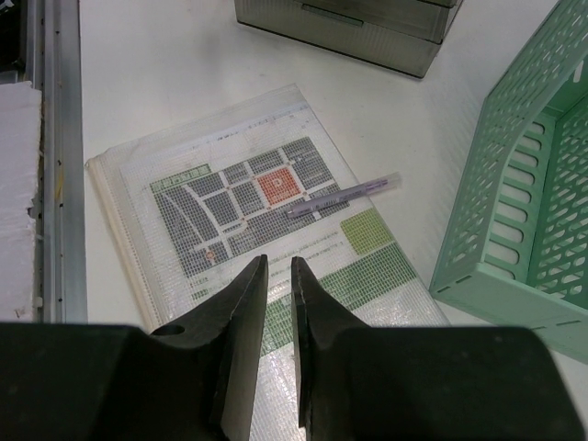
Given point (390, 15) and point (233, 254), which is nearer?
point (233, 254)

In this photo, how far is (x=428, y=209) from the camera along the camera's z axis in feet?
1.184

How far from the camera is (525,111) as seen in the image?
0.927 ft

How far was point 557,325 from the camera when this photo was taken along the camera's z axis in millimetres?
270

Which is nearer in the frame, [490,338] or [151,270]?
[490,338]

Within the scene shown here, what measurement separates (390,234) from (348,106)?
15.9cm

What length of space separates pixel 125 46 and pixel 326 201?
0.313 metres

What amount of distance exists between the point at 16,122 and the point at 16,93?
0.135 feet

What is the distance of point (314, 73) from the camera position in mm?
423

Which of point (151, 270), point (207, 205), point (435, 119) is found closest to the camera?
point (151, 270)

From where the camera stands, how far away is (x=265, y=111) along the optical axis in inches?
15.59

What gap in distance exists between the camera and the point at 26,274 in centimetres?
31.5

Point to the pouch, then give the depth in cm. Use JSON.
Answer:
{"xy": [220, 208], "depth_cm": 34.8}

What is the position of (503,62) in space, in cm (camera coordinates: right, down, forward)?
(26.1, -20.4, 44.4)

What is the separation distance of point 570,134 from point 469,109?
103mm

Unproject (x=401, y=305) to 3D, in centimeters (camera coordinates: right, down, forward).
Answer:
(9.5, 7.1, 32.0)

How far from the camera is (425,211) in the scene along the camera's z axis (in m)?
0.360

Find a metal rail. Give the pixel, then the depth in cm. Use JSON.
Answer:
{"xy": [55, 156], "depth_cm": 37.1}

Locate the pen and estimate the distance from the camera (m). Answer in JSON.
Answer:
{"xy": [342, 193], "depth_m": 0.349}

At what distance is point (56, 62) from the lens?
42.3 cm
